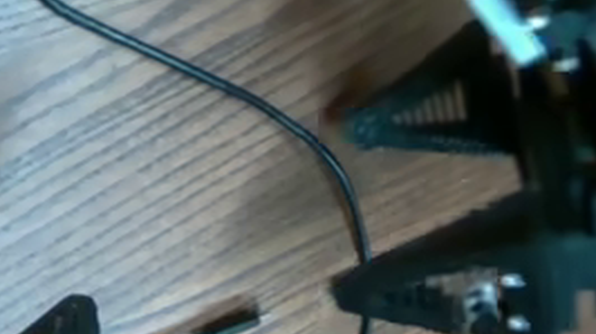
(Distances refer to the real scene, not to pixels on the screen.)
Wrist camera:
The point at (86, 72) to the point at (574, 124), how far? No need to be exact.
around 184 mm
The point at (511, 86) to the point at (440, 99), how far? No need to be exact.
around 32 mm
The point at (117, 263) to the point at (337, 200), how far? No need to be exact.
around 112 mm
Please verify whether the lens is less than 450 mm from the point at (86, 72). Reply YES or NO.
YES
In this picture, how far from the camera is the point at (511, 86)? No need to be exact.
around 314 mm
